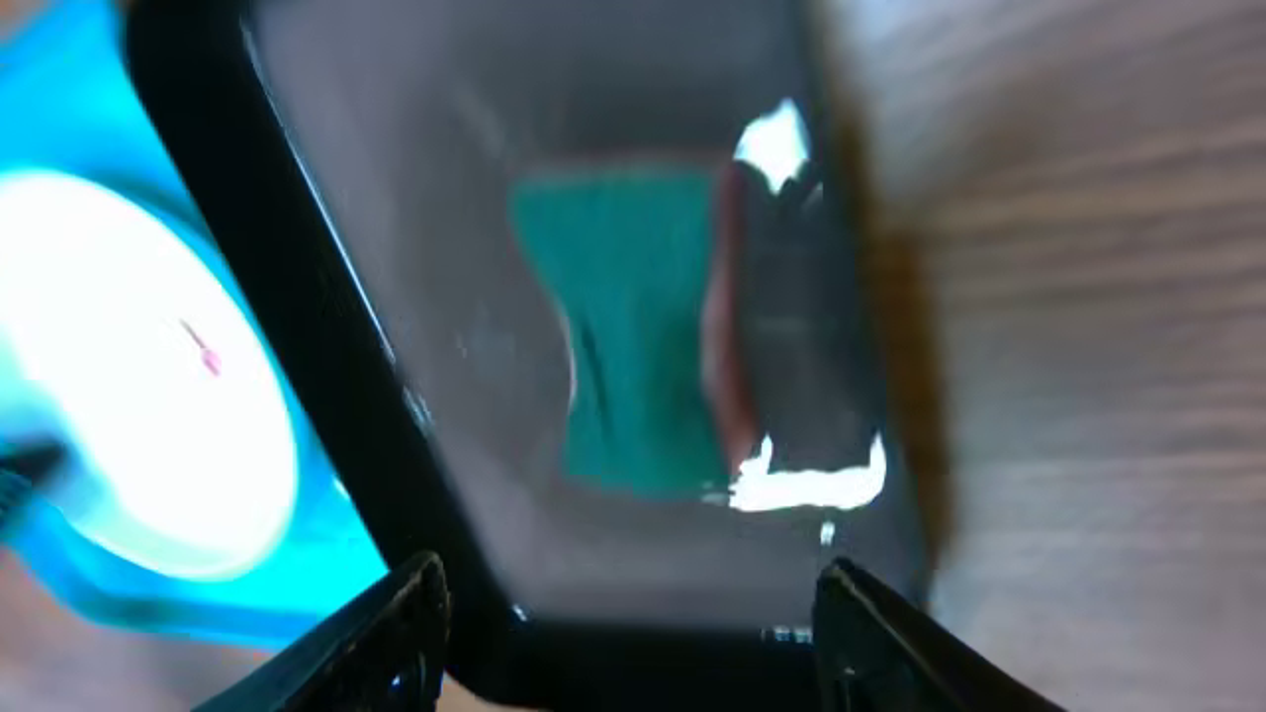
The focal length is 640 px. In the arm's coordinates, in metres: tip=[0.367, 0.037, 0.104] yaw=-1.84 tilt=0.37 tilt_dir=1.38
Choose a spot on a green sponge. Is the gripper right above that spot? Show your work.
Green sponge: pixel (614, 224)
Where the gripper would land: (763, 320)
Error right in the image ~ -0.047 m
Error up in the image ~ 0.023 m
Image right, in the arm's axes = (cos(yaw), sin(yaw)) = (cos(-1.84), sin(-1.84)) = (-0.266, -0.964)
Image up, in the arm's axes = (-sin(yaw), cos(yaw)) = (0.964, -0.266)
Move = error right * image right + error up * image up = -0.047 * (-0.266, -0.964) + 0.023 * (0.964, -0.266) = (0.035, 0.039) m
New position = tip + move = (0.367, 0.037) + (0.035, 0.039) = (0.402, 0.076) m
Length of the move = sqrt(0.035**2 + 0.039**2) = 0.052 m
Lined up (within 0.02 m)? 0.052 >= 0.02, so no
